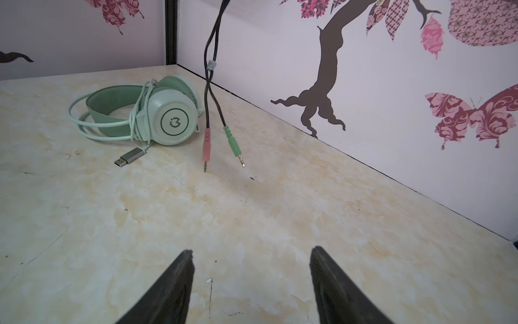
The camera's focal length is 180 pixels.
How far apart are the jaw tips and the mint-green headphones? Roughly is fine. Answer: About 29 centimetres.
